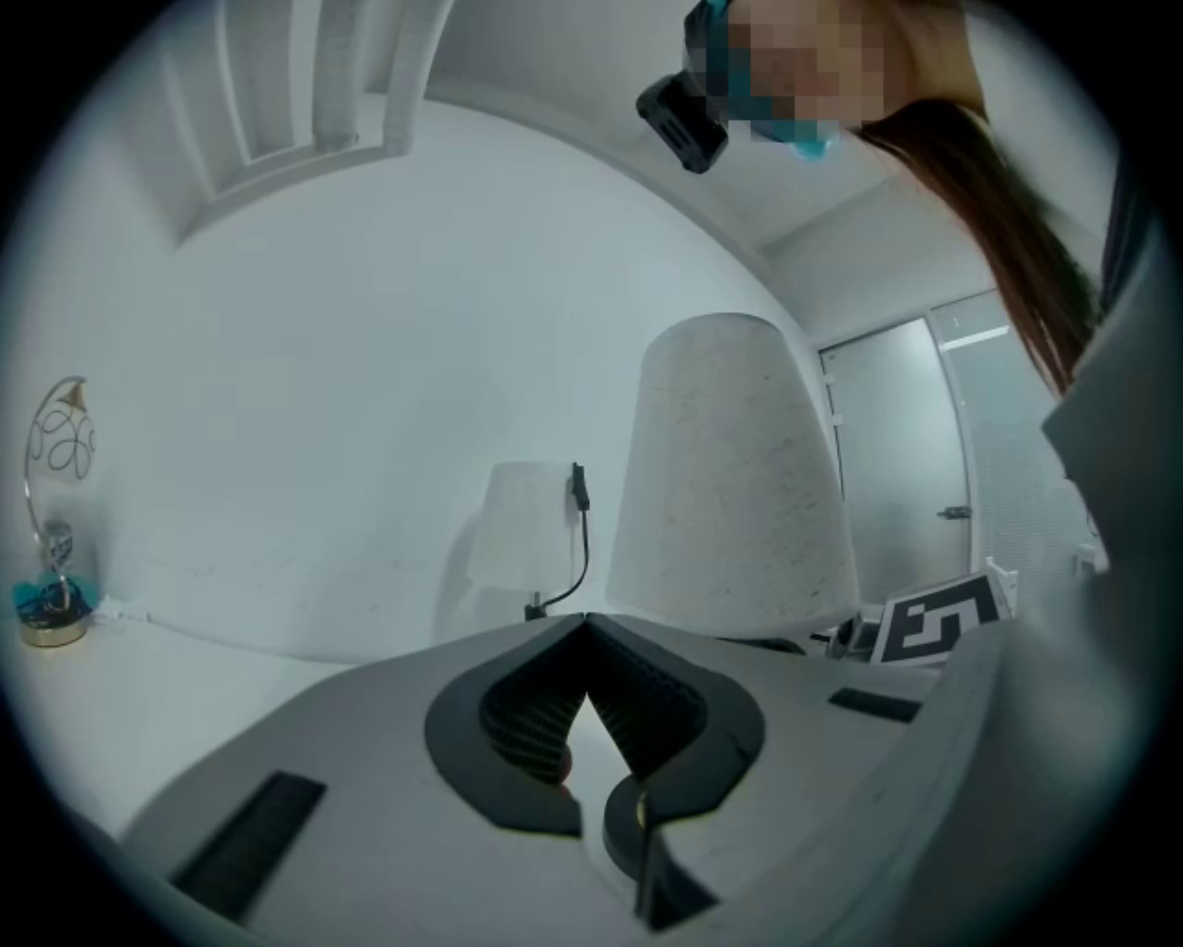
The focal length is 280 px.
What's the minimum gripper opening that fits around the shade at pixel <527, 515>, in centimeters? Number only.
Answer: 11.8
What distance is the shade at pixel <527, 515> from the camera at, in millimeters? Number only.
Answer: 333
